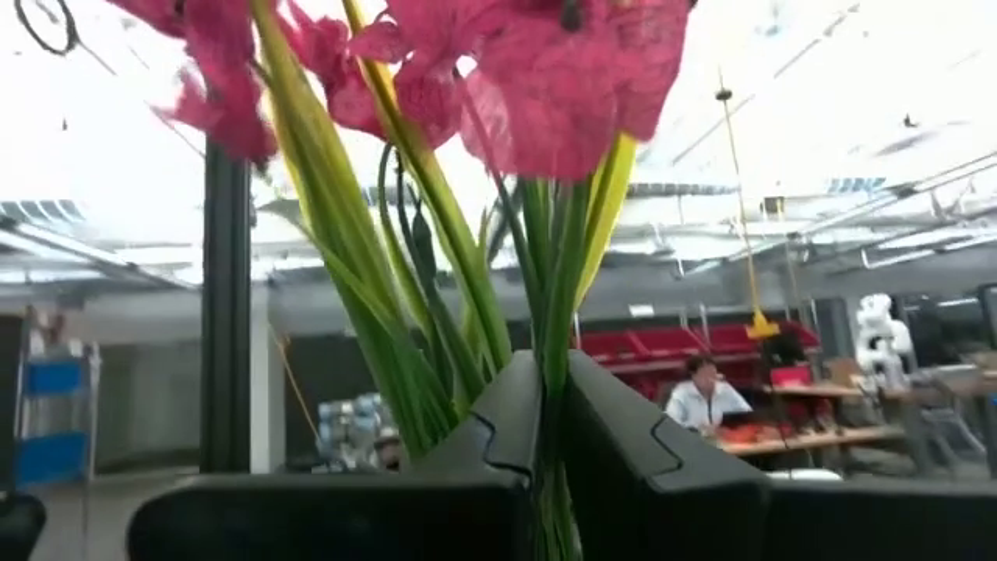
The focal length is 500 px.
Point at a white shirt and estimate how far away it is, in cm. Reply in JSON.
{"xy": [697, 412], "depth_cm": 328.6}
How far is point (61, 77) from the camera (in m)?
2.73
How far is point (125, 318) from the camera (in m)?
4.09
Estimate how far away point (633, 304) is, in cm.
453.5
